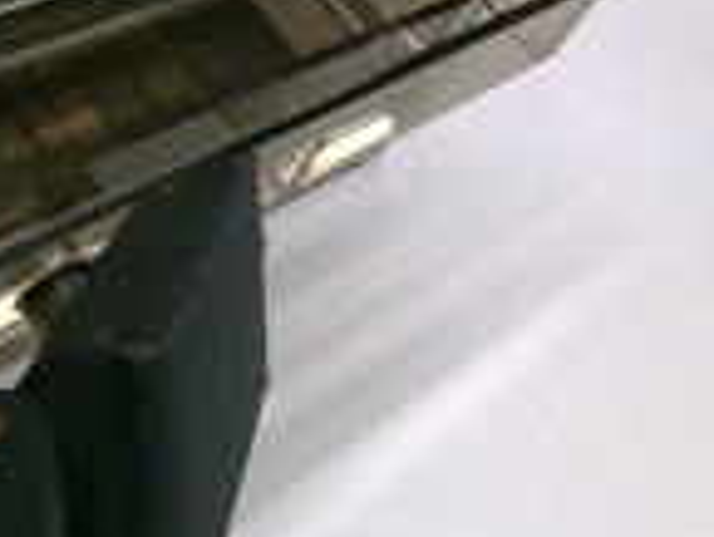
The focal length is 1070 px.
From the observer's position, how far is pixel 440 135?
305mm

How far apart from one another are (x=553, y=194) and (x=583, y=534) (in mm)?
99

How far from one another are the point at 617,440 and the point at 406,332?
6.3cm

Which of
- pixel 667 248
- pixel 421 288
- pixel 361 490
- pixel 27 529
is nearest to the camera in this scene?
pixel 27 529

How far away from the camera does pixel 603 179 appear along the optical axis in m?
0.32

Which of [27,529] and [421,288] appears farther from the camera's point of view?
[421,288]

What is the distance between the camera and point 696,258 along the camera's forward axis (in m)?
0.32

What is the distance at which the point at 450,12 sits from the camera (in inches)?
8.90

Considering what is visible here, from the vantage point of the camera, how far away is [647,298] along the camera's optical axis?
307 millimetres

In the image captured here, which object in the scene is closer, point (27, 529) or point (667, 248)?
point (27, 529)

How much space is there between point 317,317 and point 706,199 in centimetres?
14.7

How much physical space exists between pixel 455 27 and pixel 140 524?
0.17 m

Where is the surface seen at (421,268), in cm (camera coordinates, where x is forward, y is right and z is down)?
(28.1, 1.7, 0.0)

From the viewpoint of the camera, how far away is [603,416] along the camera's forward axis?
282 millimetres

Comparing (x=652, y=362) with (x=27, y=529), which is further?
(x=652, y=362)

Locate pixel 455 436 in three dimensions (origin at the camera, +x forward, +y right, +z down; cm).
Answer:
(26.2, 2.4, 4.0)

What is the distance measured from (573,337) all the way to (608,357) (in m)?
0.01

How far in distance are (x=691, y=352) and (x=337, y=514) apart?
122 millimetres

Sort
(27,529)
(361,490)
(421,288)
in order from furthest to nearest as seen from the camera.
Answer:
(421,288), (361,490), (27,529)

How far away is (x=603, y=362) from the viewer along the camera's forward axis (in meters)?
0.29

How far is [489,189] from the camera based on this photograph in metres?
0.30

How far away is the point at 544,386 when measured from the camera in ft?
0.91

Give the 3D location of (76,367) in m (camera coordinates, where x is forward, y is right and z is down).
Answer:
(0.072, -0.018, 0.006)
